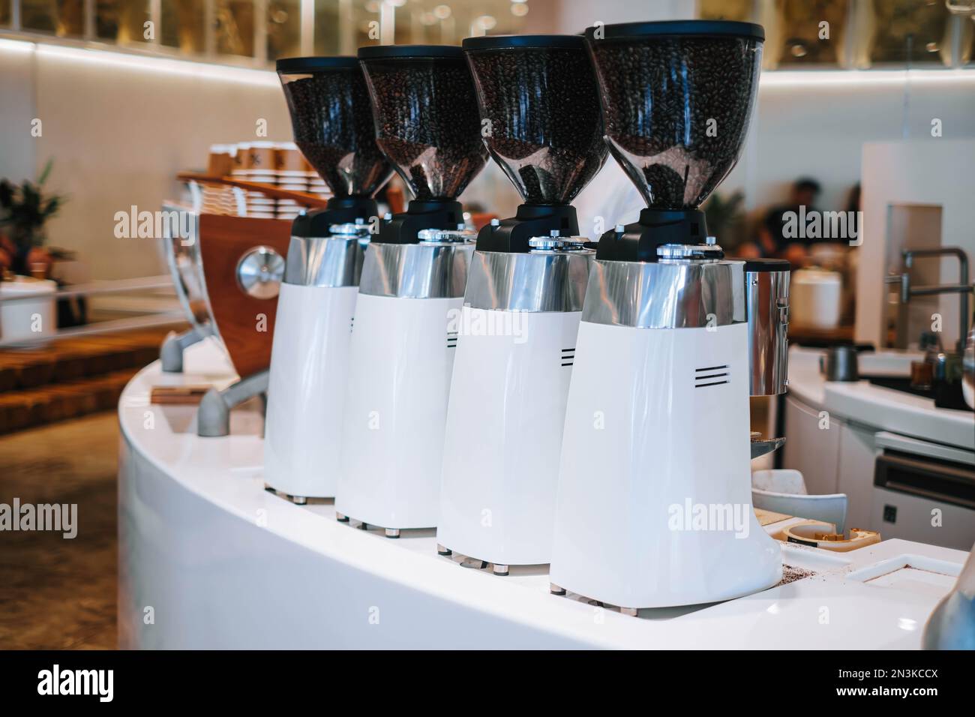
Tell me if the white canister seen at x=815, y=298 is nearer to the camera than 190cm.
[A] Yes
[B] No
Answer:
B
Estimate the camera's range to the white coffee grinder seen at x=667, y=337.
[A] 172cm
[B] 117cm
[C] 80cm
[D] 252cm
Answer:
A
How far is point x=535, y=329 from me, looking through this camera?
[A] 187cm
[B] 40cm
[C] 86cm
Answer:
A
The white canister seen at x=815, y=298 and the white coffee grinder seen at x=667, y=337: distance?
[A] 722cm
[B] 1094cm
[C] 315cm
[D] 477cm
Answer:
C
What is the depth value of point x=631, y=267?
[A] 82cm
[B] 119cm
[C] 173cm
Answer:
C
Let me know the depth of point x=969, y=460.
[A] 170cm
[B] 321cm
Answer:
B
